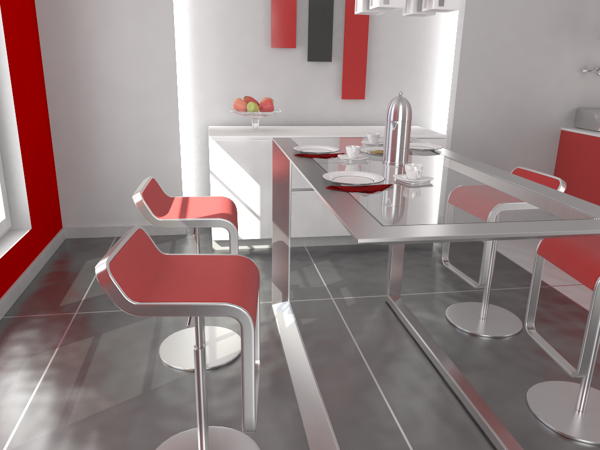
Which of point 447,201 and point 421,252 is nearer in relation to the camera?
point 447,201

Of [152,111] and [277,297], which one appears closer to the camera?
[277,297]

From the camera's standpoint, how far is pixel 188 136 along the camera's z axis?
433cm

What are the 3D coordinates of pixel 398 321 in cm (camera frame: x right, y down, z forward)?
(56, 55, 294)

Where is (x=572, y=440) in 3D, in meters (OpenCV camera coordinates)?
(1.06, 0.84, 2.03)

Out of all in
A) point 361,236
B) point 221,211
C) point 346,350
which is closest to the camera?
point 361,236

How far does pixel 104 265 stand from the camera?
1425 mm

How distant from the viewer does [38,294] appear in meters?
3.19

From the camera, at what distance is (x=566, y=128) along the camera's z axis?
4577mm

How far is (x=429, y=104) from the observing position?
15.1 ft

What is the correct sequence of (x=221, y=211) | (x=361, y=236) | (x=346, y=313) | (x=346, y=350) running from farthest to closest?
(x=346, y=313) > (x=346, y=350) > (x=221, y=211) > (x=361, y=236)

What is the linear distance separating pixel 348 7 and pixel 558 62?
1.87 meters

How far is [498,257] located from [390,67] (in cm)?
182

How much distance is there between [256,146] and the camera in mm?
3766

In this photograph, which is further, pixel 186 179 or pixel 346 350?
pixel 186 179

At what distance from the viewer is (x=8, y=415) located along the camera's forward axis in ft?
6.92

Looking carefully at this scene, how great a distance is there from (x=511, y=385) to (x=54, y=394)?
2030mm

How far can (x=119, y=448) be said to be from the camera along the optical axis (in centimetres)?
194

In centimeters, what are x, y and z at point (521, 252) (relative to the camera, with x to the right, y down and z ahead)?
(174, 21, 408)

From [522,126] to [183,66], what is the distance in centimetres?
296

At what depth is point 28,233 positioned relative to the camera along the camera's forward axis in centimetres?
340

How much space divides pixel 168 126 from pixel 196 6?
95 centimetres

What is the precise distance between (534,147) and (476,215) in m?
3.69
